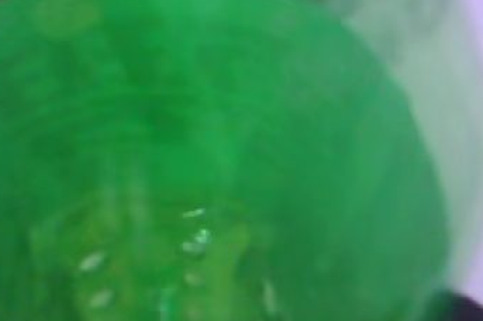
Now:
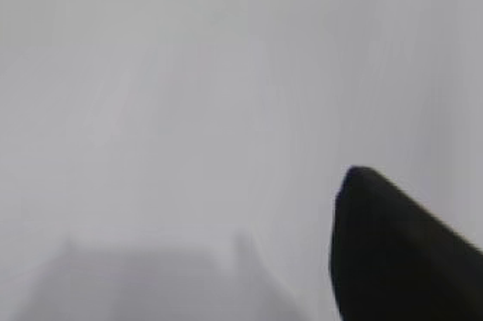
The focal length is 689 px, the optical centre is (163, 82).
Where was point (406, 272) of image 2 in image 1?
on the gripper
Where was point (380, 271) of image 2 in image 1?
on the gripper
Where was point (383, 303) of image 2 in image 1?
on the gripper
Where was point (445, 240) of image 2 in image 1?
on the gripper
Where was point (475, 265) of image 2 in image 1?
on the gripper
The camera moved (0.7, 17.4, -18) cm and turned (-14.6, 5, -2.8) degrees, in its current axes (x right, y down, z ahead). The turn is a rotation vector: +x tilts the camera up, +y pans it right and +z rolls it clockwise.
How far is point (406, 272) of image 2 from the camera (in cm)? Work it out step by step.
In image 1: it moves with the camera, so can't triangulate
Depth ≈ 9.1 cm
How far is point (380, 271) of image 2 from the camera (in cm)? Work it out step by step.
In image 1: it moves with the camera, so can't triangulate
Depth ≈ 9.9 cm
